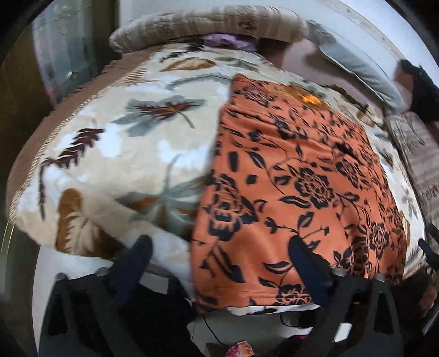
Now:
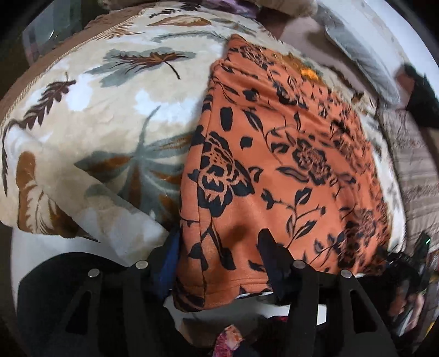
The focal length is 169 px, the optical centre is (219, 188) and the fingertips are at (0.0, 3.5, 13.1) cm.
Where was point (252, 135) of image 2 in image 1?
[256, 173]
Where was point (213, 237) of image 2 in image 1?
[224, 255]
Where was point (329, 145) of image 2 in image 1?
[330, 169]
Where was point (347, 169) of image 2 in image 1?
[351, 189]
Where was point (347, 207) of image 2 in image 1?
[352, 224]
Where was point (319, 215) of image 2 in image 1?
[323, 235]
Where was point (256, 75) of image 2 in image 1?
[259, 115]
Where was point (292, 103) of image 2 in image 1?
[292, 136]
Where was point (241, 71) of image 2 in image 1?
[245, 114]
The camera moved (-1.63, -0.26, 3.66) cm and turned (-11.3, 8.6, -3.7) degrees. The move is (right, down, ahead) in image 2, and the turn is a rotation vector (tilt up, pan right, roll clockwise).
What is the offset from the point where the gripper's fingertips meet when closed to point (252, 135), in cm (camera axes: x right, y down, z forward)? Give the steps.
Match in image 1: (256, 173)
Lens distortion: small
With the camera's turn undone = (256, 173) rotated by (11.3, -8.6, 3.7) degrees = (233, 141)
Disparity in x = 233 - 252 = -19 px
Pixels from centre = 233 - 219 = 14 px
Depth = (focal length * move right - pixels from centre * move ahead) / disparity = (169 * (-1.63) - 14 * 3.66) / (-19) = (-275.47 - 51.24) / (-19) = -326.71 / (-19) = 17.2 cm
Right of the camera: about 3.5 cm
Down from the camera: about -5.7 cm
Offset = (right, down, depth) - fingertips = (3.5, -5.7, 17.2) - (0.0, 3.5, 13.1) = (3.5, -9.2, 4.1) cm
Would the fingertips close on that exact spot? no
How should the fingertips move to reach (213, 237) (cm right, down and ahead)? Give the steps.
Match in image 1: (224, 255)
Lens distortion: too large to triangulate
Depth: about 10.8 cm
Right of the camera = (x - centre x) * depth / focal length = (213 - 219) * 10.8 / 169 = -0.4 cm
Down from the camera = (y - centre y) * depth / focal length = (237 - 188) * 10.8 / 169 = 3.1 cm
Offset = (right, down, depth) - fingertips = (-0.4, 3.1, 10.8) - (0.0, 3.5, 13.1) = (-0.4, -0.4, -2.3) cm
Would the fingertips close on that exact spot? yes
